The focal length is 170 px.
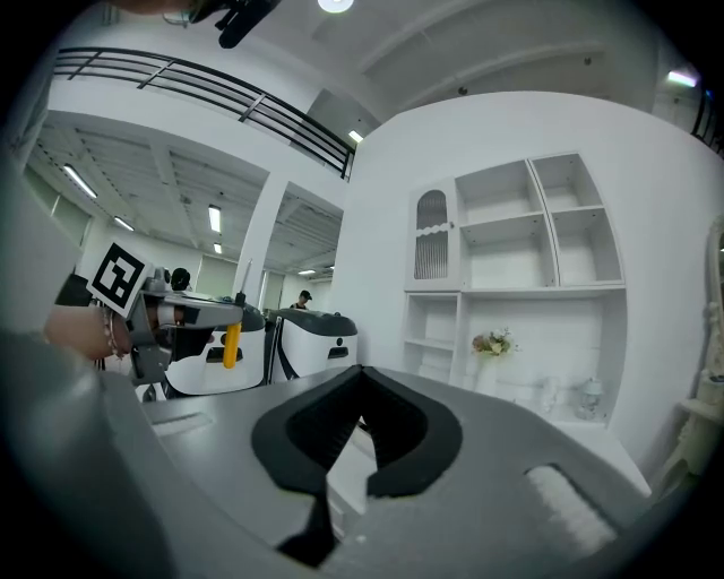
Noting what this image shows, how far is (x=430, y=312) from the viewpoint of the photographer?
101.9cm

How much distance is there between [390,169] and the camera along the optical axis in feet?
5.197

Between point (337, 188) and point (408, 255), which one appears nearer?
point (408, 255)

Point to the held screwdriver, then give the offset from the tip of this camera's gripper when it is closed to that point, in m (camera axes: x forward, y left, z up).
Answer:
(232,345), offset (0.087, 0.173, -0.030)

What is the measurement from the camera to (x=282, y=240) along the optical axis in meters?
3.860

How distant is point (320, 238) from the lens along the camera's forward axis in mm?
3567

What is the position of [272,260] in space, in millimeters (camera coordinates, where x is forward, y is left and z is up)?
(5441, 3156, 848)

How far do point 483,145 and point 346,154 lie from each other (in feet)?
6.878

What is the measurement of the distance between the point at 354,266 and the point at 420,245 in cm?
88.7

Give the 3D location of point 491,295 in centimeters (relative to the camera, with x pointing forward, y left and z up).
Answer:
(67.7, -58.3, -4.8)

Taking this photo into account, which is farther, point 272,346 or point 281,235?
point 281,235

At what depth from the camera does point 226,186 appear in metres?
1.832

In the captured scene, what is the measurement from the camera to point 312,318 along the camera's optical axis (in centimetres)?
101.6

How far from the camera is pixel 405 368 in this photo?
0.856 metres

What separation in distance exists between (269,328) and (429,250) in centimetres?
115.5

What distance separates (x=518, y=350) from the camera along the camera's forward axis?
0.630 meters

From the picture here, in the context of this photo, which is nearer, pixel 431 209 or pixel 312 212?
pixel 431 209

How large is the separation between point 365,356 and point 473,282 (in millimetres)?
963
